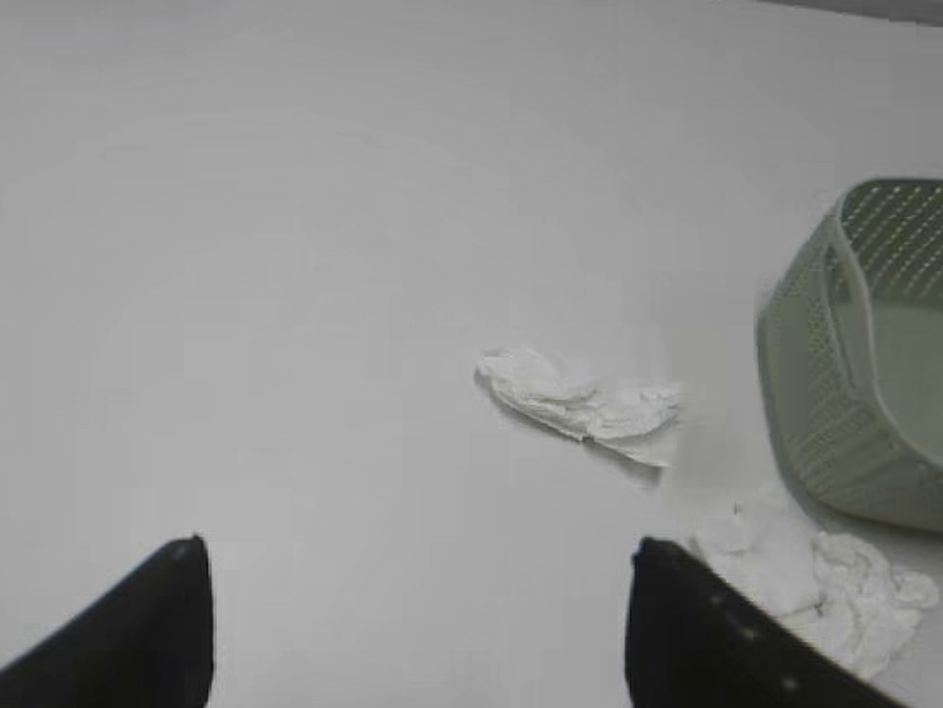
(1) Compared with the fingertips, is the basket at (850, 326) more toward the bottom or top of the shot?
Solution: top
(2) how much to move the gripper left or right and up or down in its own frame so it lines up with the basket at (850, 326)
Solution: right: 0.202 meters, down: 0.039 meters
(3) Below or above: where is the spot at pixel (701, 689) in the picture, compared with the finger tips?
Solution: below
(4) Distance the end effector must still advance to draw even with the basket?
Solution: roughly 0.273 meters
